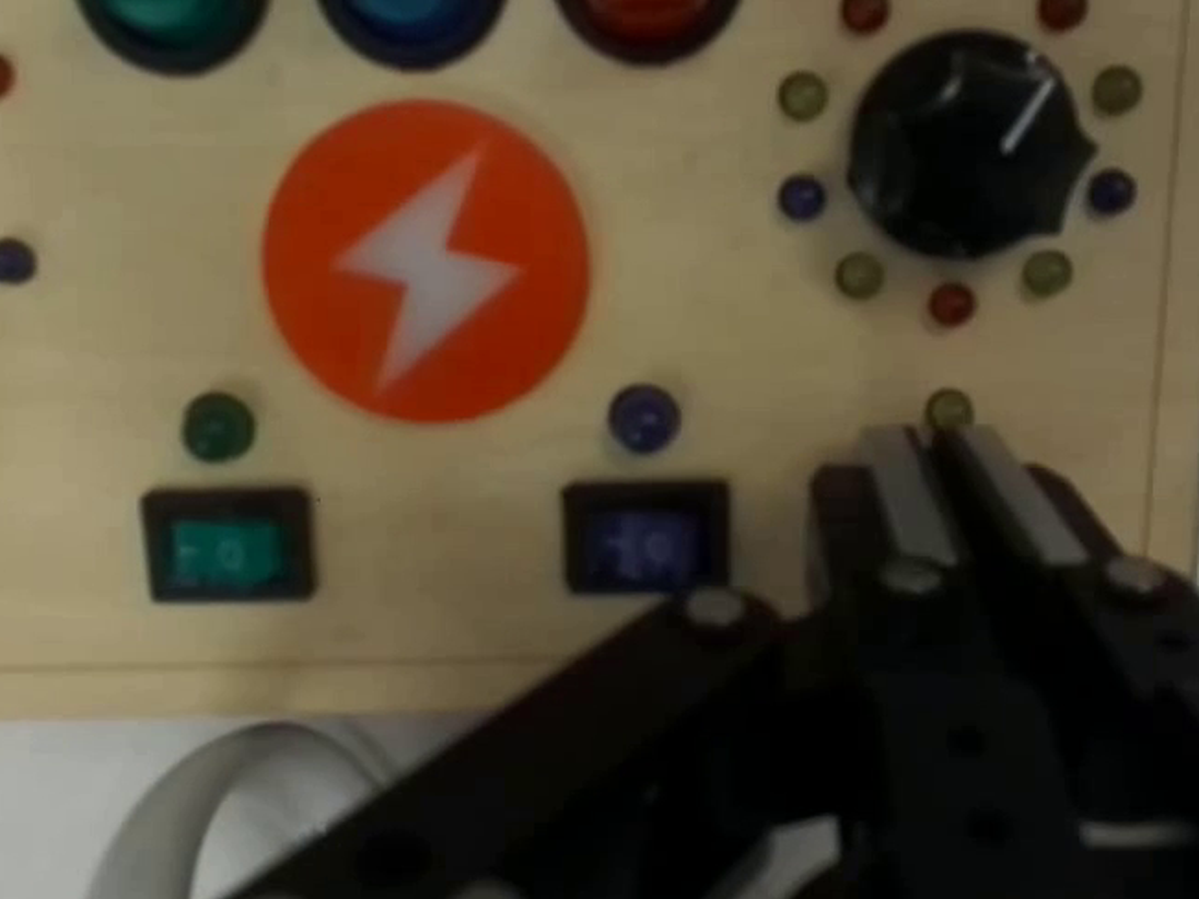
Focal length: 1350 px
Range to the black dial at (x=971, y=150), in m? Somewhere near 0.146 m.
For a 0.04 m opening, is the black dial at (x=971, y=150) narrow enough? yes
